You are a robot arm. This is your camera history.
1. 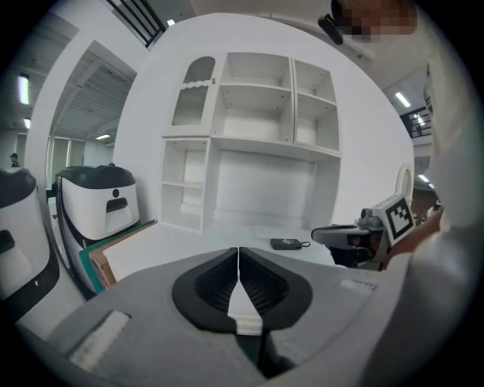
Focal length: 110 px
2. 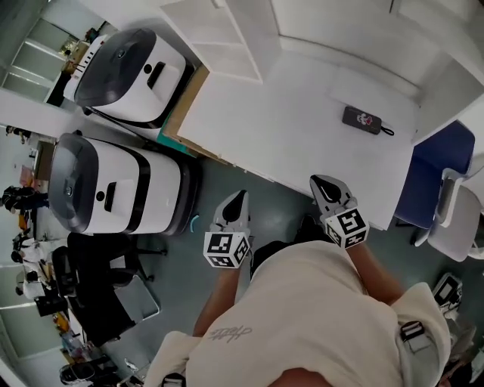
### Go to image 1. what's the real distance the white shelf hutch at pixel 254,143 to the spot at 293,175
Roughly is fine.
approx. 383 mm

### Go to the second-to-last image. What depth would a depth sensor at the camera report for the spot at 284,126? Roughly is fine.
approx. 595 mm

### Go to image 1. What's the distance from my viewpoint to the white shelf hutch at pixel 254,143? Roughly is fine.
approx. 568 mm

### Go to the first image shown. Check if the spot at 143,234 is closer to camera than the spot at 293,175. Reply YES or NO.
YES

